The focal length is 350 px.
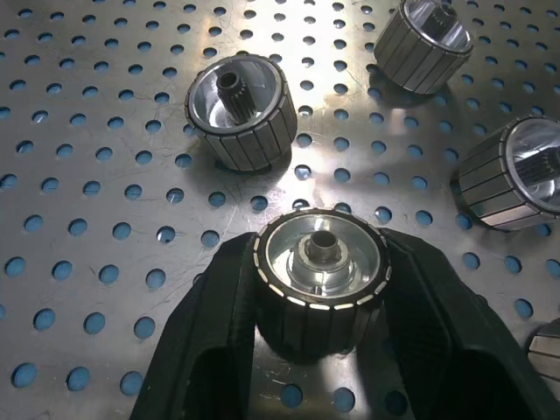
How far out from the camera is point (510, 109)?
15.2 centimetres

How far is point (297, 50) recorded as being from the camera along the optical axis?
15.8cm

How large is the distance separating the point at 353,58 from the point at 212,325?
140 mm

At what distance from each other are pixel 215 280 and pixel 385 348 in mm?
55

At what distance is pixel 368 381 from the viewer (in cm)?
9.6

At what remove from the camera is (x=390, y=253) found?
0.318 feet

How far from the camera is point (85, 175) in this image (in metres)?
0.12

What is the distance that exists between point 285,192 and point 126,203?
0.06 m

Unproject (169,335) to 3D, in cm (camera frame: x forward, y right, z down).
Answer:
(6.7, -2.2, 2.4)

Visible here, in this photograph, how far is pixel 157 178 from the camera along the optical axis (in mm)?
124

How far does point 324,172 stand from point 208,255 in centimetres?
5.2

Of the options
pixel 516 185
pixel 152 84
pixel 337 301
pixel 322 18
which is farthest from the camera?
pixel 322 18

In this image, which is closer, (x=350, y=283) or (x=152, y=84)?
(x=350, y=283)

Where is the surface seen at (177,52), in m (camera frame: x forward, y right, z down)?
(0.155, -0.047, -0.073)

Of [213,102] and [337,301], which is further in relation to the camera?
[213,102]

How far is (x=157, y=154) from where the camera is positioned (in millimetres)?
129

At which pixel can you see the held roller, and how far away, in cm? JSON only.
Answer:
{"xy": [320, 272], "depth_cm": 8.9}

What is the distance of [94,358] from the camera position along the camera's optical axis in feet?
0.32
